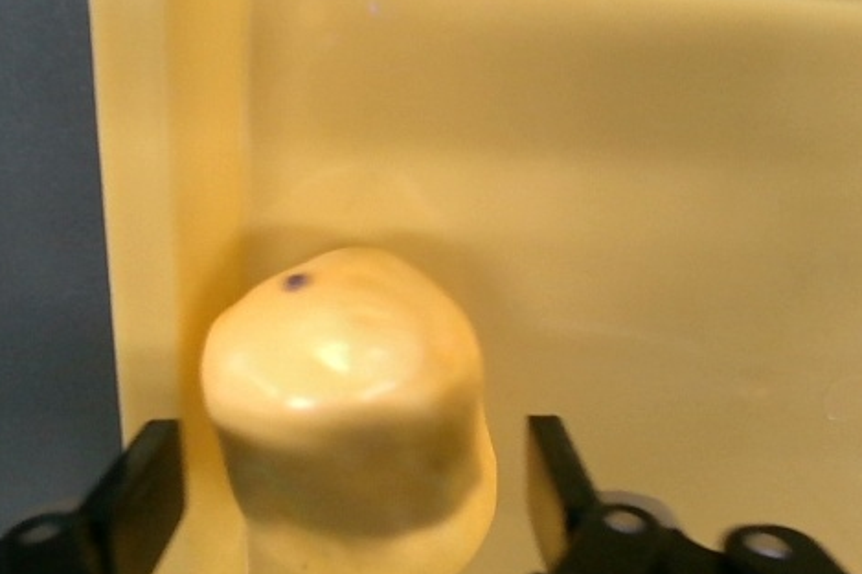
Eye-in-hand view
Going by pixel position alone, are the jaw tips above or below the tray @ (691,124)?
below
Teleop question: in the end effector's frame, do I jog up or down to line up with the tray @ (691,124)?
up
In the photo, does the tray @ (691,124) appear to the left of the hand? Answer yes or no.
no
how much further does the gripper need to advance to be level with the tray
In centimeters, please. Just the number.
1.5
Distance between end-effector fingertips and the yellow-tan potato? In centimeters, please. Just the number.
2.9
